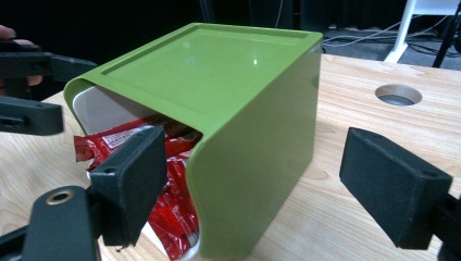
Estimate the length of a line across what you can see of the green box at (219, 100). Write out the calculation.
True size ~ 17.8 cm
Edge pixels: (161, 37), (295, 183)
Size in the image = sqrt((295 - 161)**2 + (183 - 37)**2) = 198 px
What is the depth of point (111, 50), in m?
1.07
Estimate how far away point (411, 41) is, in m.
1.62
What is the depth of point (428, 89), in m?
0.30
